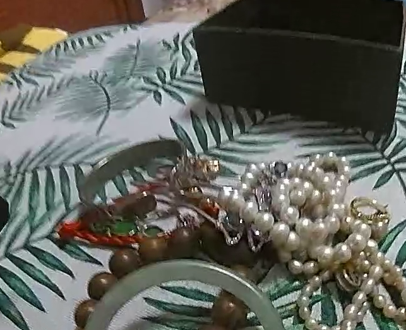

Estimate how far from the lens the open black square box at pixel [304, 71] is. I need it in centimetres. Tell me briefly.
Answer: 22.3 cm or so.
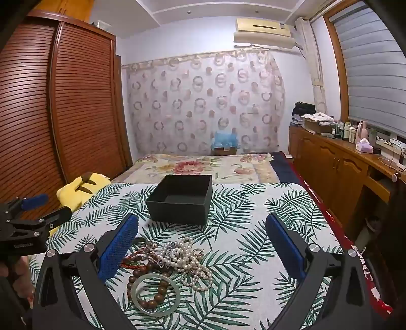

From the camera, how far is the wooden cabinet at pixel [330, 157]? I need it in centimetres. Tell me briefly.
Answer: The wooden cabinet at pixel [330, 157] sits about 110.6 cm away.
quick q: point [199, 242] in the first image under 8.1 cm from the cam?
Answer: no
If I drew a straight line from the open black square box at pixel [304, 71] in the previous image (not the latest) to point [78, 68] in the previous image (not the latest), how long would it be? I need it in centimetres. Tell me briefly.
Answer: 24.9 cm or so.
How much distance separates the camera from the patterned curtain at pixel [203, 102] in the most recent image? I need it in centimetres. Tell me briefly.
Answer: Around 202.4 cm.
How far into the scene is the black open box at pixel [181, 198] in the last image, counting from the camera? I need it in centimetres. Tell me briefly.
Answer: Around 41.6 cm.
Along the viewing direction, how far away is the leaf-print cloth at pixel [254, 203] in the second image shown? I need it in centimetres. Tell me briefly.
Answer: It's 36.6 cm away.
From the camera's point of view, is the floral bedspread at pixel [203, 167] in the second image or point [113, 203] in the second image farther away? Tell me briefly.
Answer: The more distant is the floral bedspread at pixel [203, 167] in the second image.
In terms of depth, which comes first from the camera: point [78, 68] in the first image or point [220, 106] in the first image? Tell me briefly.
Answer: It's point [220, 106] in the first image.
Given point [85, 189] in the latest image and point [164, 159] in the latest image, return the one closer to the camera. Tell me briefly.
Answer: Point [85, 189] in the latest image is closer to the camera.
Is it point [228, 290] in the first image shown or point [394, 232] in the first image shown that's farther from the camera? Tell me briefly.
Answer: My answer is point [394, 232] in the first image shown.
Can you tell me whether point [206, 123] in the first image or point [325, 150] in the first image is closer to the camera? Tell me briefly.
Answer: Point [325, 150] in the first image, I think.
